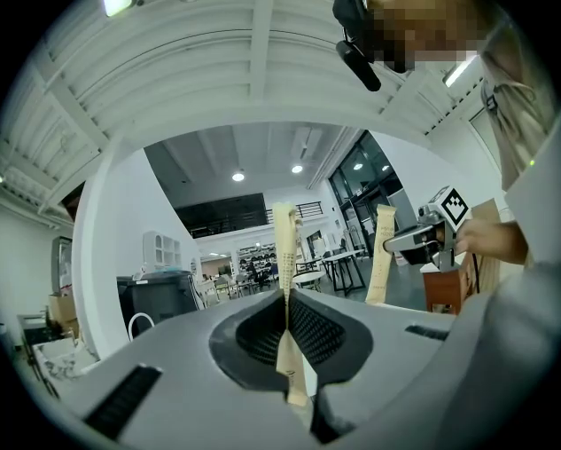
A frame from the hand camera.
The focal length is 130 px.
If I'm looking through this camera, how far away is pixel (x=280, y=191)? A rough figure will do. Approximately 305 inches.
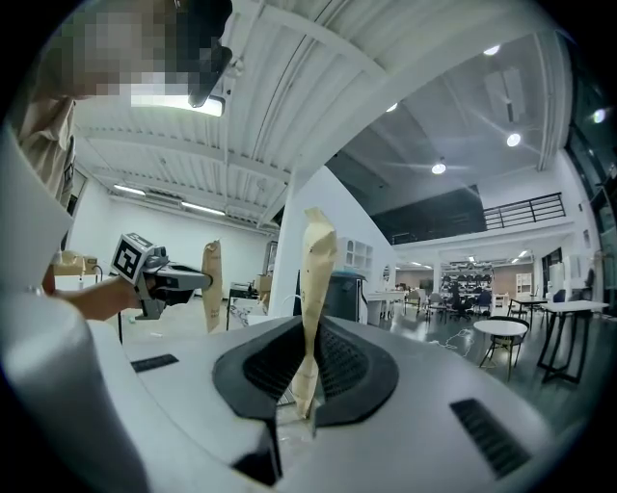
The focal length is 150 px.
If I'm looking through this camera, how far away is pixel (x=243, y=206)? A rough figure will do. Approximately 137 inches.
